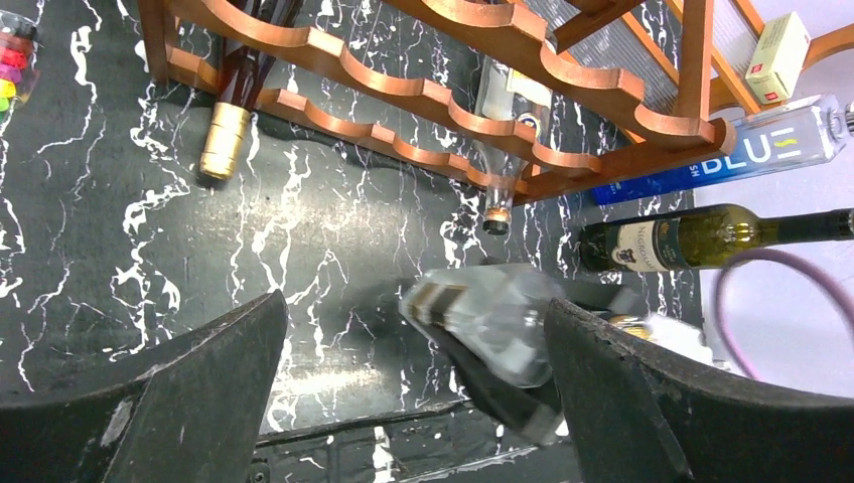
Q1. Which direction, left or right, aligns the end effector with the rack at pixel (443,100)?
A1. From the hand's current position, the rack at pixel (443,100) is to the right.

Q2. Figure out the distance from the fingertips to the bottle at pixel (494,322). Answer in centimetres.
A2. The gap from the gripper tips to the bottle at pixel (494,322) is around 15.7 centimeters.

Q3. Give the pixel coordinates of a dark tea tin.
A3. I can't answer that: there isn't a dark tea tin in the photo.

